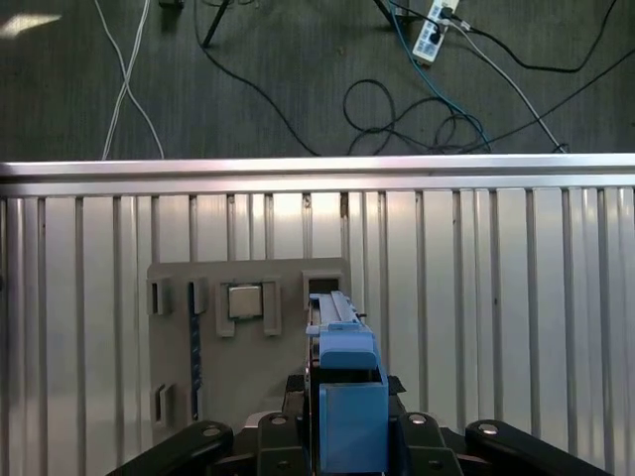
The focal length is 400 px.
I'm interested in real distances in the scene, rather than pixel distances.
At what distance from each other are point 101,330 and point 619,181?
0.577 metres

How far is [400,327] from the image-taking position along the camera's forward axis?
41.7 cm

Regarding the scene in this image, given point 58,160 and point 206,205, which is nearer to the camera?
point 206,205

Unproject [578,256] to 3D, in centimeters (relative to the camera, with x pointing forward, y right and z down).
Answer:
(42.1, 28.5, 1.5)

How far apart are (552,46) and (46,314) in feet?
5.161

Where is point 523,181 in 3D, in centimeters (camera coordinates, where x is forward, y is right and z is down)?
(42.1, 22.4, -6.5)

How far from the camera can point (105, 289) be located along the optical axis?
412mm

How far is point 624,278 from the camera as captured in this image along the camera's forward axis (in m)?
0.422

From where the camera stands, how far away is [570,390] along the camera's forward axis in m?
0.420

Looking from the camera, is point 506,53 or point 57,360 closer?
point 57,360

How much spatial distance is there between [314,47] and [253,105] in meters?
0.273

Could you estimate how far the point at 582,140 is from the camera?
4.241ft

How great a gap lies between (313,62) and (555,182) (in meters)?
1.024

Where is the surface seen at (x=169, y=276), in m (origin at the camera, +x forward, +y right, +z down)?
(0.404, -0.150, 0.035)

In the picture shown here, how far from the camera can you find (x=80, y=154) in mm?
1255

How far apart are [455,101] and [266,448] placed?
4.497 ft

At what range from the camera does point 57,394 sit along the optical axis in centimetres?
40.9

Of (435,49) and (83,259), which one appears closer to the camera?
(83,259)

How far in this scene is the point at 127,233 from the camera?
413 mm

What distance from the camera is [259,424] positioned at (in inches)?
4.34

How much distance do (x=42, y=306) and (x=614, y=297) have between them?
0.612 meters
